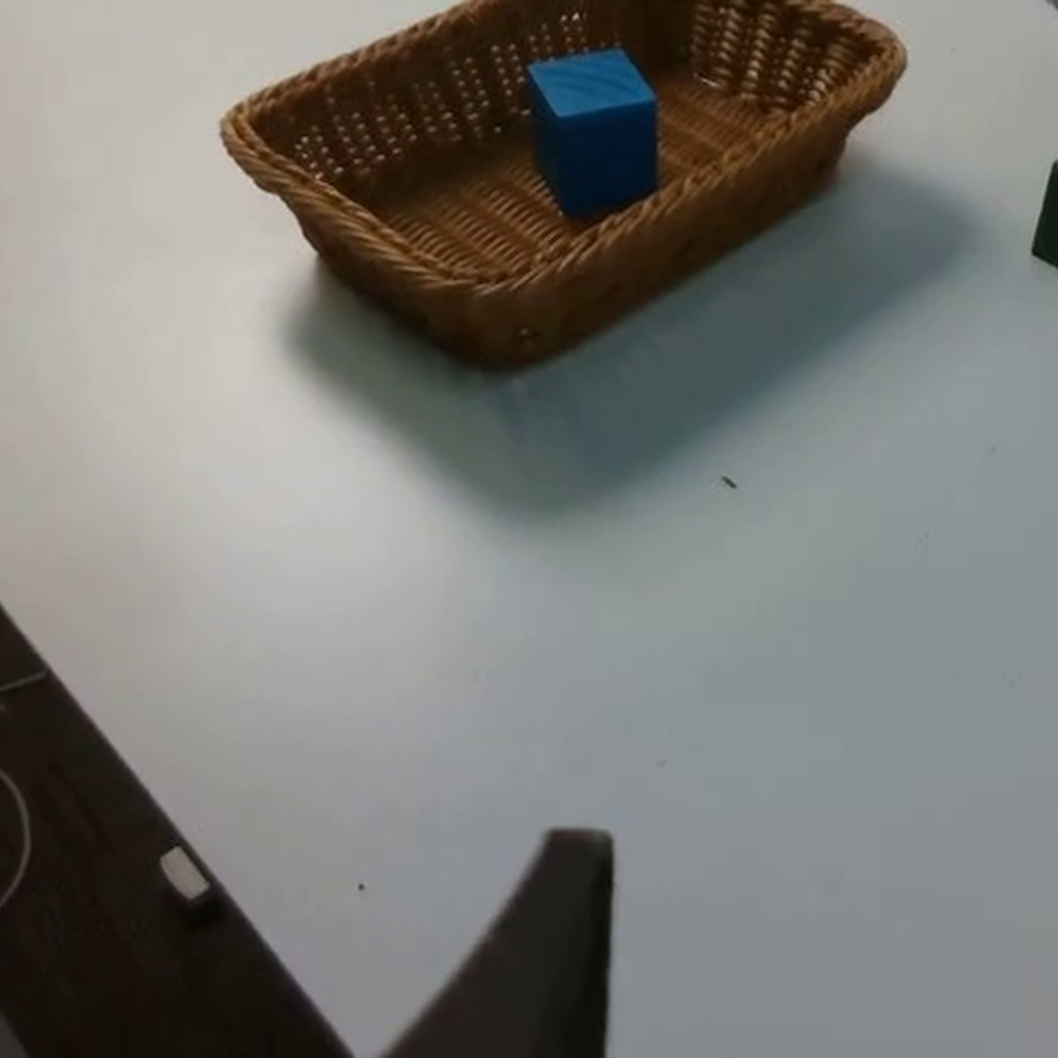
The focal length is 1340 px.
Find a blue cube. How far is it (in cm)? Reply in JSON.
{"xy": [591, 100], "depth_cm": 62.6}
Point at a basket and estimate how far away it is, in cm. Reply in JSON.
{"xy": [395, 144], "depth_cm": 66.9}
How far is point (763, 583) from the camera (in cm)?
51.4
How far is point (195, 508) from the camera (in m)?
0.533
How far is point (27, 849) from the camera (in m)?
1.338
